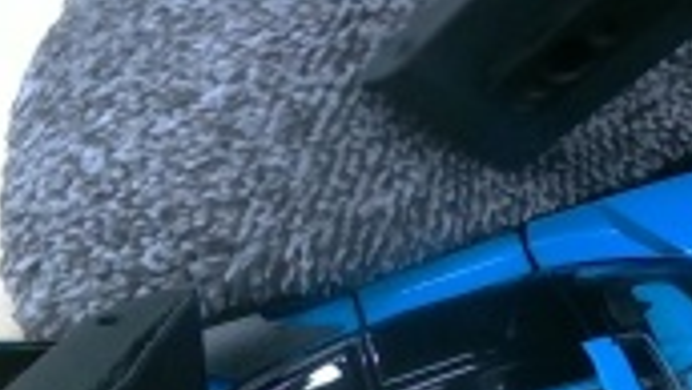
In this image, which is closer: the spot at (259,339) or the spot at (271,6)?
The spot at (259,339).

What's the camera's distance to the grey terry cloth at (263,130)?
11.9 centimetres.

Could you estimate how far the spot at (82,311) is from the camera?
10.8 centimetres.

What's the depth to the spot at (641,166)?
11.9 centimetres.

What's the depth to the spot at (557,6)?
9.7 centimetres.

